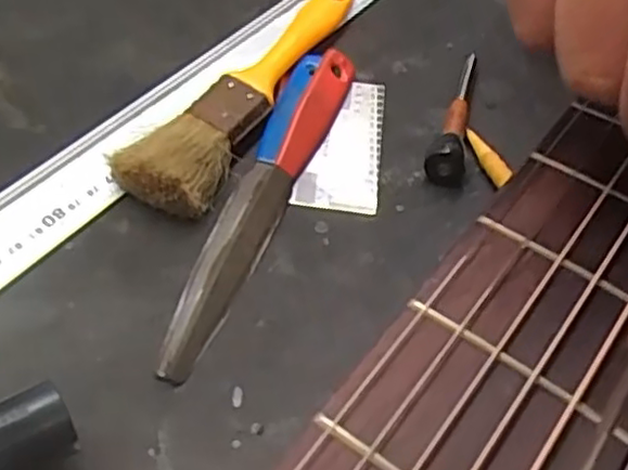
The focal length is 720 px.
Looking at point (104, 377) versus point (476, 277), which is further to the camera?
point (104, 377)

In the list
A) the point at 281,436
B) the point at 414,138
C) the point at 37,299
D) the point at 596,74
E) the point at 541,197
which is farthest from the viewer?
the point at 414,138

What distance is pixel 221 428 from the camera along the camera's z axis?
0.764ft

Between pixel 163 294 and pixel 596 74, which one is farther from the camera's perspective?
pixel 163 294

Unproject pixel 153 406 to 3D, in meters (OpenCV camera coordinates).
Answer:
(-0.053, 0.057, 0.236)

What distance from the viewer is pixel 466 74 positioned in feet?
1.196

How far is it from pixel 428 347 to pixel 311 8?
288 mm

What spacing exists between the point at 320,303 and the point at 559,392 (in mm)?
149

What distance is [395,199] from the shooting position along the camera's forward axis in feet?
1.013

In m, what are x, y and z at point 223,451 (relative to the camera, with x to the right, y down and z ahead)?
(-0.029, 0.069, 0.228)

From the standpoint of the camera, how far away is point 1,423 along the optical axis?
19.3cm

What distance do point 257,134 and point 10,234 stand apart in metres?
0.112

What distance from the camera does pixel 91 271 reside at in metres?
0.268

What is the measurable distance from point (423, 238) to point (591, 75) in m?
0.165

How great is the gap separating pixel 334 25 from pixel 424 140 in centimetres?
8.8

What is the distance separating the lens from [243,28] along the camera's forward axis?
1.210 ft

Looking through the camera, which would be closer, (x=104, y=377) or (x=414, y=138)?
(x=104, y=377)

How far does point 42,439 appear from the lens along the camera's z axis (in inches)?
7.67

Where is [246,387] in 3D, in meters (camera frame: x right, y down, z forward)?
(-0.023, 0.051, 0.243)

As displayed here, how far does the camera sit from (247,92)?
1.054ft

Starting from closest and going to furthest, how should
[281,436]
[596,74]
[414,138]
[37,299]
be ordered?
[596,74]
[281,436]
[37,299]
[414,138]

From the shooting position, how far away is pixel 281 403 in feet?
0.785

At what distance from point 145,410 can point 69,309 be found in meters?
0.051
